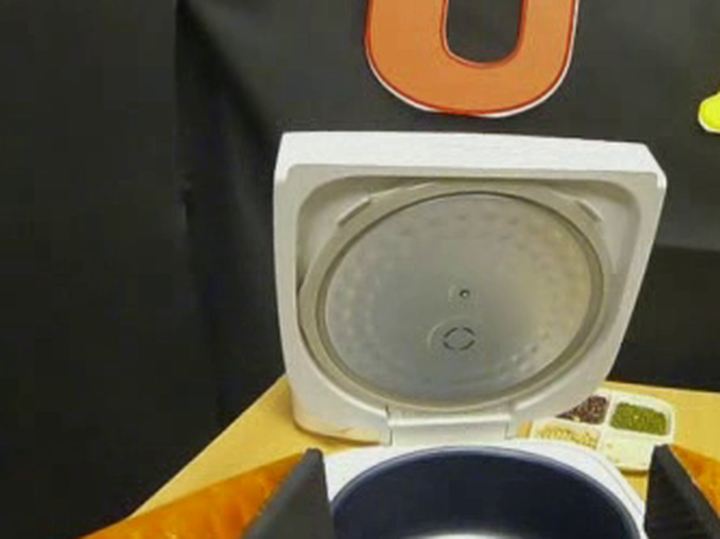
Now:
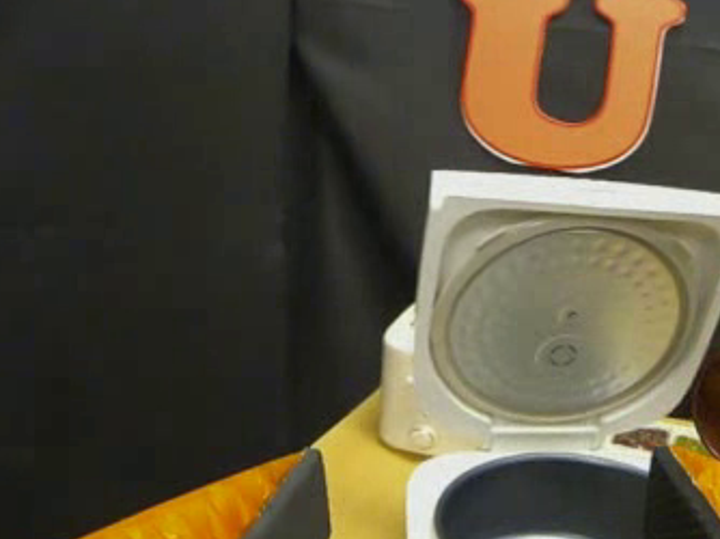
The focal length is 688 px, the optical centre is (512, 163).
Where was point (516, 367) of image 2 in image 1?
[405, 352]
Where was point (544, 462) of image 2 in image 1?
[454, 457]
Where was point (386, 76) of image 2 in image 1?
[285, 24]
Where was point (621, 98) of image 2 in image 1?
[539, 34]
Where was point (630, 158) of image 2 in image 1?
[551, 98]
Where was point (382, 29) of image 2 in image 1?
out of view
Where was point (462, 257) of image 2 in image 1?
[325, 232]
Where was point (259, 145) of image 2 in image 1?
[155, 109]
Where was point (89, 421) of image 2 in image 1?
[6, 416]
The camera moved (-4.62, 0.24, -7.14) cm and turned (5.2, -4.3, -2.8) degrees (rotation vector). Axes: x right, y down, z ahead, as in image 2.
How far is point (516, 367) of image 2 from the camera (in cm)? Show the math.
In image 1: (405, 352)
Lens distortion: too large to triangulate
Depth ≈ 49.3 cm
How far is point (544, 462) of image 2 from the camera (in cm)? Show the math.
In image 1: (454, 457)
Lens distortion: too large to triangulate
Depth ≈ 49.7 cm
